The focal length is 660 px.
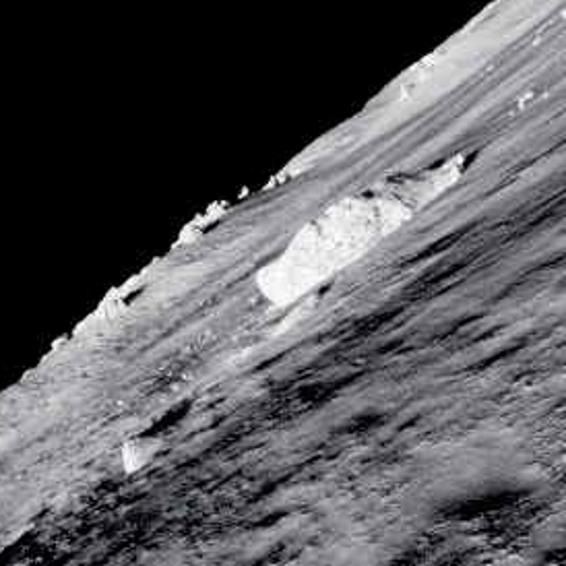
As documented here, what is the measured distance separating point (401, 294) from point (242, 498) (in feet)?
23.7

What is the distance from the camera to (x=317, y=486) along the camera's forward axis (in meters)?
8.82

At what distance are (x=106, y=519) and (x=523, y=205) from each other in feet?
40.8

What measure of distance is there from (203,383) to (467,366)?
55.5 ft

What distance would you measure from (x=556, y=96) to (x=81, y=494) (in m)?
24.1

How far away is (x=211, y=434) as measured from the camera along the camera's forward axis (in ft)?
53.5

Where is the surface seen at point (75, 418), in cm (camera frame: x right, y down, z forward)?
(-1443, 990, 4832)

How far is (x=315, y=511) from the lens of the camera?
8.16 m

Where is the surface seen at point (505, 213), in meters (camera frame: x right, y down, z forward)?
(5.47, -1.63, 15.89)

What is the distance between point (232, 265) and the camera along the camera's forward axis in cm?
7508

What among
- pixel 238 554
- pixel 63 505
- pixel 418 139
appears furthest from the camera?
pixel 418 139

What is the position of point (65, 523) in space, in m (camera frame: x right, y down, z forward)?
(-6.29, 7.15, 19.60)

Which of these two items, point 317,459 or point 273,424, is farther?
point 273,424

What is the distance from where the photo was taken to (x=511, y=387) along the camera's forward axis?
749 cm

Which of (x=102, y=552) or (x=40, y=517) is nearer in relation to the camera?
(x=102, y=552)

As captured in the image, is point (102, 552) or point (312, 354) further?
point (312, 354)

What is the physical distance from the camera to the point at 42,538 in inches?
792

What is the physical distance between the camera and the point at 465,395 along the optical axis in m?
8.16

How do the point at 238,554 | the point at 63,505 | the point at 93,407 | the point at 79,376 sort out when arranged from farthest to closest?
the point at 79,376 > the point at 93,407 > the point at 63,505 > the point at 238,554

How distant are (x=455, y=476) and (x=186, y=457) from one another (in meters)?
10.5

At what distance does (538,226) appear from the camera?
42.0 feet

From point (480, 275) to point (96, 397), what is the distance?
43.6m

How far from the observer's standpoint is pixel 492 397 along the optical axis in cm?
758
